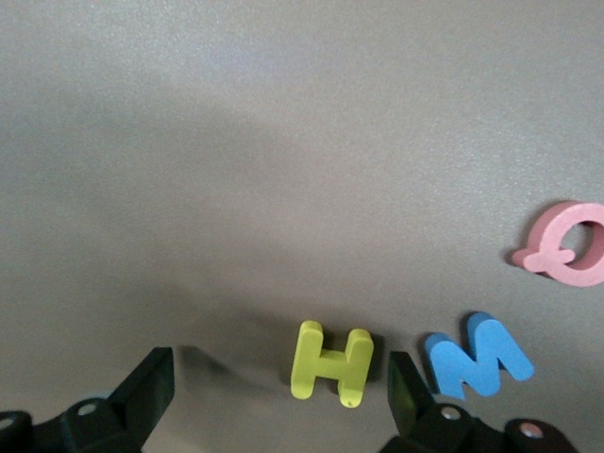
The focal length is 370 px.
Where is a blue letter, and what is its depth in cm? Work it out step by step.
Location: (492, 342)
Opposite edges: (436, 378), (514, 340)
Apparent size = sqrt((514 - 436)^2 + (378 - 340)^2) = 87 px
True size: about 3.4 cm
Distance = focal length * true size / apparent size = 370 * 3.4 / 87 = 14.5 cm
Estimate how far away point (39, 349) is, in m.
0.15
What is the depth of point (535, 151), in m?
0.14
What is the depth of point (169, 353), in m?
0.14
